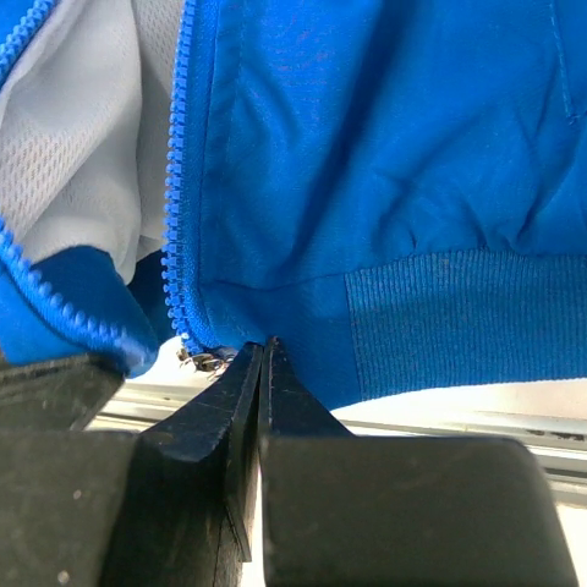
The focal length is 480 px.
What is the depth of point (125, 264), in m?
0.16
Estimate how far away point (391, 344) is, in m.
0.16
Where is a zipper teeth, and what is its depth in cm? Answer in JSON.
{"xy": [92, 330], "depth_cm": 12.6}
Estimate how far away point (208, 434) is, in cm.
7.8
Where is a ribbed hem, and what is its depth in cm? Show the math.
Position in the image: (472, 317)
Endpoints: (503, 253), (514, 381)
Apparent size = sqrt((514 - 503)**2 + (381 - 253)**2) = 128 px
Real size ~ 4.2 cm
Distance = focal length * real size / apparent size = 480 * 4.2 / 128 = 15.8 cm
